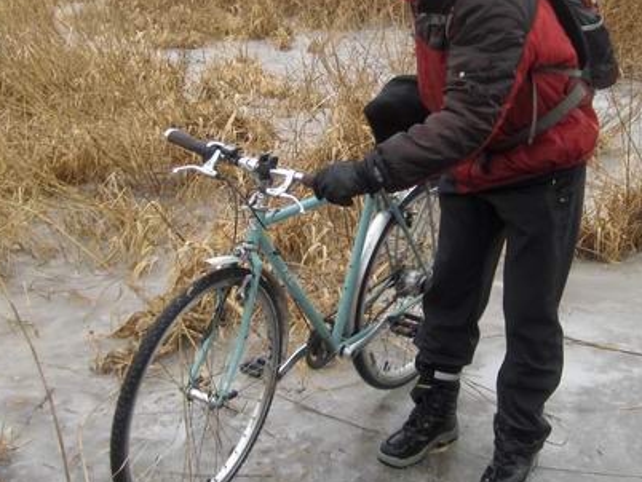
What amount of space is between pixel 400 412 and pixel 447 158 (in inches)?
50.1

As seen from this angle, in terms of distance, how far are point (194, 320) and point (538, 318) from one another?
48.7 inches

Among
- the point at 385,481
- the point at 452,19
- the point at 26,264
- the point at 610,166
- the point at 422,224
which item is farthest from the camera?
the point at 610,166

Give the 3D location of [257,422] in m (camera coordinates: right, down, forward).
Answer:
(-0.20, 0.57, 2.69)

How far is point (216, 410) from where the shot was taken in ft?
8.49

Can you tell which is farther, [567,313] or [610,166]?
[610,166]

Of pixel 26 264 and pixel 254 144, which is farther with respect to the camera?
pixel 254 144

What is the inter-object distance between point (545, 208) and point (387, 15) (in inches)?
174

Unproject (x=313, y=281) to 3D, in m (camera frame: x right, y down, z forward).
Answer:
(-0.03, 0.17, 3.64)

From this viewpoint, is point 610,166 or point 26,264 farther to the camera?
point 610,166

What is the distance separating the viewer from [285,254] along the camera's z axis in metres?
3.96

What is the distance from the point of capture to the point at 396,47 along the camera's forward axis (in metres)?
5.82

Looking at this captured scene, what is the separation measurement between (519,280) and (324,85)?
3532mm

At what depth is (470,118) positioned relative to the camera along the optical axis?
2.04m

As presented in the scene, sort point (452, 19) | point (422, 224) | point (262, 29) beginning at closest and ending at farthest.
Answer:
1. point (452, 19)
2. point (422, 224)
3. point (262, 29)

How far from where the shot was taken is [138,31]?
21.3ft

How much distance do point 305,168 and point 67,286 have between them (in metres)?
1.45

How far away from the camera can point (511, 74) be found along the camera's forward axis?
2027 millimetres

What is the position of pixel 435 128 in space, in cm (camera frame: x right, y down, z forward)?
(28, -28, 205)

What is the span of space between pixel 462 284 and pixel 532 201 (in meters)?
0.44

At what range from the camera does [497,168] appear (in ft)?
7.45

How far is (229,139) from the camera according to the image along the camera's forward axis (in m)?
5.06

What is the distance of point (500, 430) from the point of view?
8.52ft
